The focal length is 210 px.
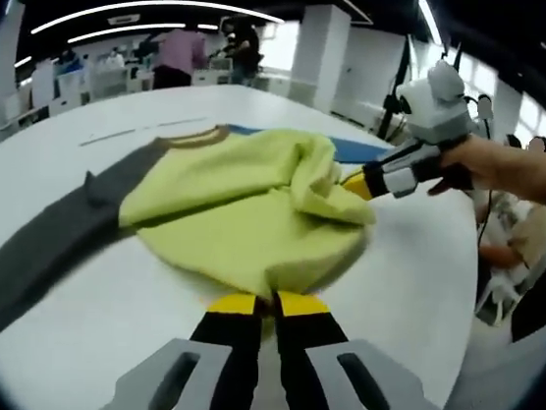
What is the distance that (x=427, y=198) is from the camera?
30.5cm

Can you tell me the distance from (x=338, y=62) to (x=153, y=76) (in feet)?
12.457

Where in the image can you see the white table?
(72,317)

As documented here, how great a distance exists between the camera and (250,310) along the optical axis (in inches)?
3.44

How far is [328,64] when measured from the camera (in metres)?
3.497

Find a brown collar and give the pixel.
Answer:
[197, 138]

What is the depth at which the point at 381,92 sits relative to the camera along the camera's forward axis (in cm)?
362.0

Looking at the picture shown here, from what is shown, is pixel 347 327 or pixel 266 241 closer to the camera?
pixel 347 327

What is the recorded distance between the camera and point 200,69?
190.8 cm

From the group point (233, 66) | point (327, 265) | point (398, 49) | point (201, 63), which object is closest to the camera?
point (327, 265)

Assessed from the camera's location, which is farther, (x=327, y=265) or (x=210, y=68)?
(x=210, y=68)

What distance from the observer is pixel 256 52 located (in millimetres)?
1895

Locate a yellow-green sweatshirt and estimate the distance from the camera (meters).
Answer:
[239, 208], 0.191 meters

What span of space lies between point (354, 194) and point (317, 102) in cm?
439.5

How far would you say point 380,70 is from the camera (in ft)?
11.193

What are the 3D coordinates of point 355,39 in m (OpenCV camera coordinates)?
(1.991, -3.856, 3.458)

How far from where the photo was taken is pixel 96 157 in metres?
0.232

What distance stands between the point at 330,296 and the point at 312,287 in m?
0.015

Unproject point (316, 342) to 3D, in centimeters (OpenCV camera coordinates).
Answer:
(1.6, 5.0, 6.3)

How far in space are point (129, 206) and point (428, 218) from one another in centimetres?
37.0
